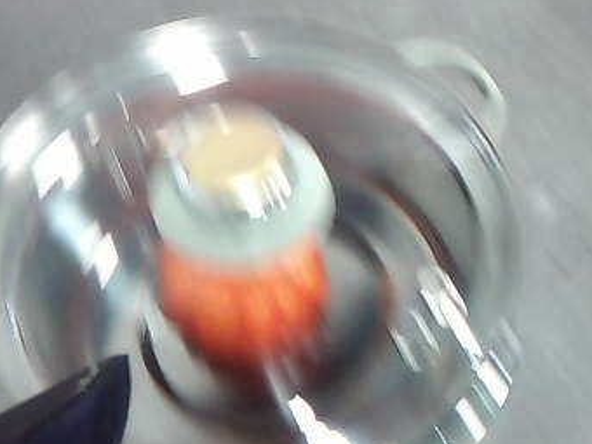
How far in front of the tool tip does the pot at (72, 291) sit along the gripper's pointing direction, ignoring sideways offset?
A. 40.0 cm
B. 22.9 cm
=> B
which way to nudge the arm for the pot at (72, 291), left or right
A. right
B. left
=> B
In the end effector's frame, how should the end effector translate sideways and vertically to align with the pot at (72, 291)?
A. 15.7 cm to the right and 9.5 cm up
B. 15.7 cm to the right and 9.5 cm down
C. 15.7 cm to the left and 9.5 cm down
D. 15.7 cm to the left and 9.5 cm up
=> C
